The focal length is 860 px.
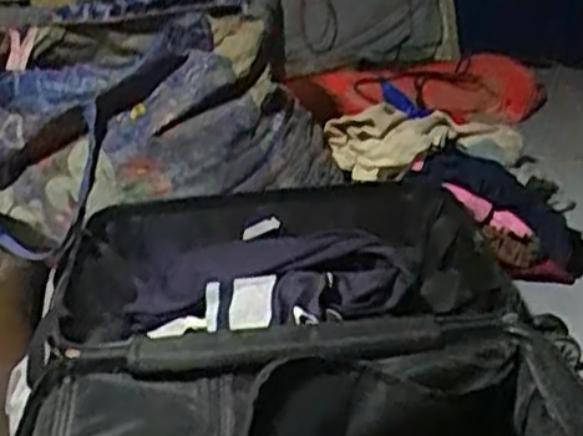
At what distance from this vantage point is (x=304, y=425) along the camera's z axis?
75.4 centimetres

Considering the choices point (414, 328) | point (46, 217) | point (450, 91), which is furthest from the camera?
point (450, 91)

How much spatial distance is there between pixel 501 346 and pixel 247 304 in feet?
0.975

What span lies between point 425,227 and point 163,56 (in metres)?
0.426

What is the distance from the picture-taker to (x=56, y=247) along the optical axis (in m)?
1.190

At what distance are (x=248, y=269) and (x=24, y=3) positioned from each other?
121.1 cm

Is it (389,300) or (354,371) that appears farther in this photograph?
(389,300)

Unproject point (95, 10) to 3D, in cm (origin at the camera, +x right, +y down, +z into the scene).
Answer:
(-31.2, -32.9, 137.1)

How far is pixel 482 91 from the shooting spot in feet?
5.285

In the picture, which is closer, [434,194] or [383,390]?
[383,390]

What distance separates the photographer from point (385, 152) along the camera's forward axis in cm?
137.8

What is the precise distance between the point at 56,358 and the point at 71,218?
13.74 inches

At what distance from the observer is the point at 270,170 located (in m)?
1.244

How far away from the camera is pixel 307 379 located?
0.762 meters

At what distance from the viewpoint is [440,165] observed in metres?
1.226

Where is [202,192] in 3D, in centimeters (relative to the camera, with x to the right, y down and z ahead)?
(-12.5, -3.6, 120.6)

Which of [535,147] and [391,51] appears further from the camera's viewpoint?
[391,51]

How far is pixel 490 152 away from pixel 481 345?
0.662 metres

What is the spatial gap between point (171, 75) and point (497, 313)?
21.41 inches

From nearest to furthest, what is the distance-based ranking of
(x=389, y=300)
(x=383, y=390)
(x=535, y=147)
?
1. (x=383, y=390)
2. (x=389, y=300)
3. (x=535, y=147)

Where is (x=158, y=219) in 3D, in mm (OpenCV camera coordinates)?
(-181, 3, 1174)

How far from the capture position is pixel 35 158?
1.159 m

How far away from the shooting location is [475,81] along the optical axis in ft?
5.281
